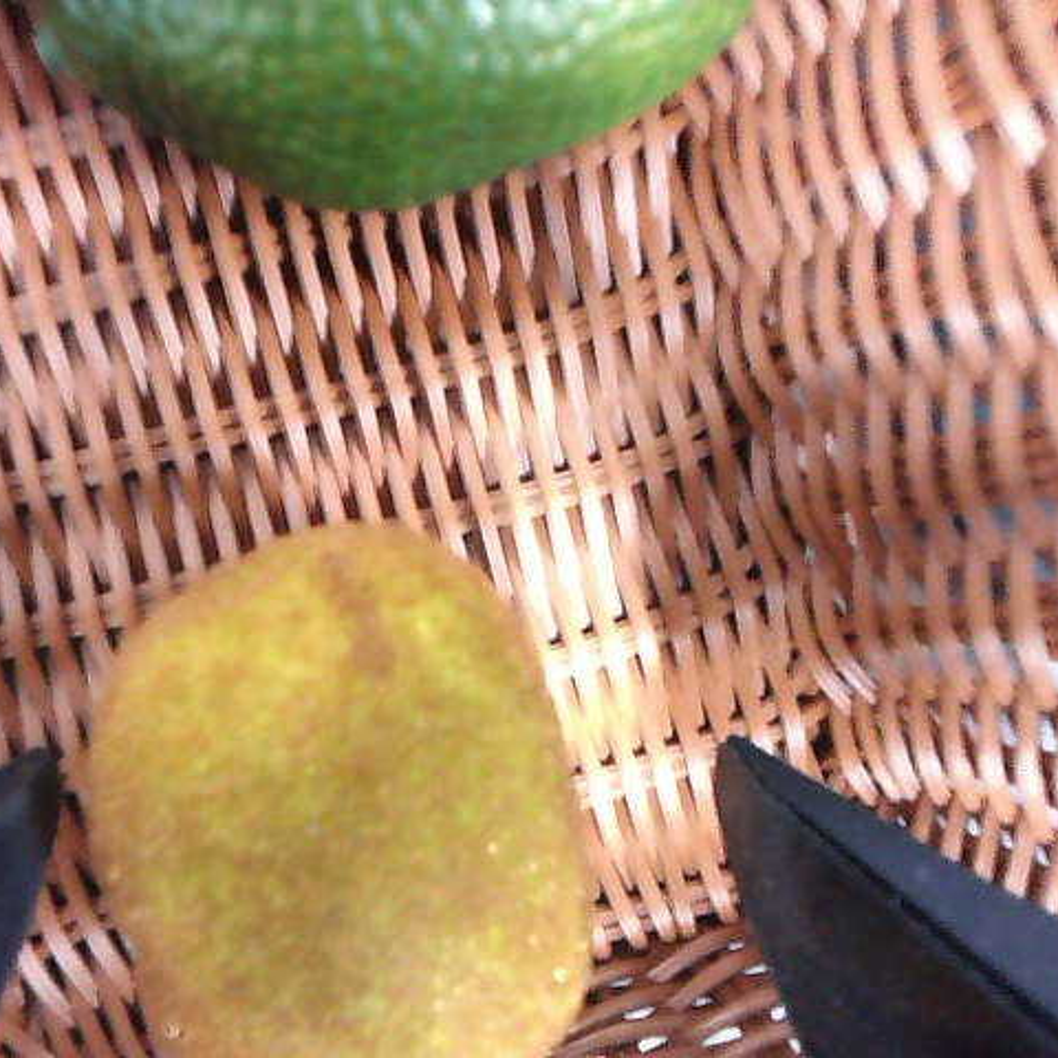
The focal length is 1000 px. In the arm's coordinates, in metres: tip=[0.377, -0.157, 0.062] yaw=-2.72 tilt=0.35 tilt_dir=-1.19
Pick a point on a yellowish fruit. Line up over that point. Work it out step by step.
Yellowish fruit: at (342, 796)
Where the gripper would land: (399, 770)
Error right in the picture ≈ -0.006 m
Error up in the picture ≈ 0.003 m
Picture right, in the arm's axes = (cos(yaw), sin(yaw)) = (cos(-2.72), sin(-2.72)) = (-0.912, -0.409)
Picture up, in the arm's axes = (-sin(yaw), cos(yaw)) = (0.409, -0.912)
Move = error right * picture right + error up * picture up = -0.006 * (-0.912, -0.409) + 0.003 * (0.409, -0.912) = (0.007, 0.000) m
Target = tip + move = (0.377, -0.157) + (0.007, 0.000) = (0.384, -0.157) m
Length of the move = sqrt(0.007^2 + 0.000^2) = 0.007 m
Lined up before moving (within 0.02 m)? 0.007 < 0.02, so yes
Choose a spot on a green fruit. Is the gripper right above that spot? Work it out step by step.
Green fruit: at (386, 76)
Where the gripper would land: (399, 770)
Error right in the picture ≈ -0.001 m
Error up in the picture ≈ 0.076 m
Picture right, in the arm's axes = (cos(yaw), sin(yaw)) = (cos(-2.72), sin(-2.72)) = (-0.912, -0.409)
Picture up, in the arm's axes = (-sin(yaw), cos(yaw)) = (0.409, -0.912)
Move = error right * picture right + error up * picture up = -0.001 * (-0.912, -0.409) + 0.076 * (0.409, -0.912) = (0.032, -0.069) m
Target = tip + move = (0.377, -0.157) + (0.032, -0.069) = (0.409, -0.226) m
Length of the move = sqrt(0.032^2 + (-0.069)^2) = 0.076 m
Lined up (within 0.02 m)? 0.076 >= 0.02, so no
